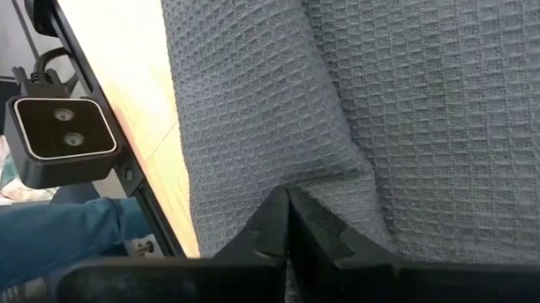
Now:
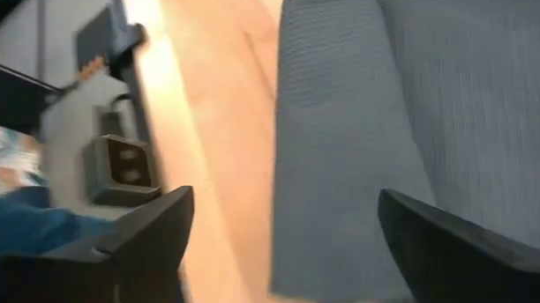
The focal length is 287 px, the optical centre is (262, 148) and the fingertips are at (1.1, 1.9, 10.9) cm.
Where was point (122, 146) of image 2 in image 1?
[55, 105]
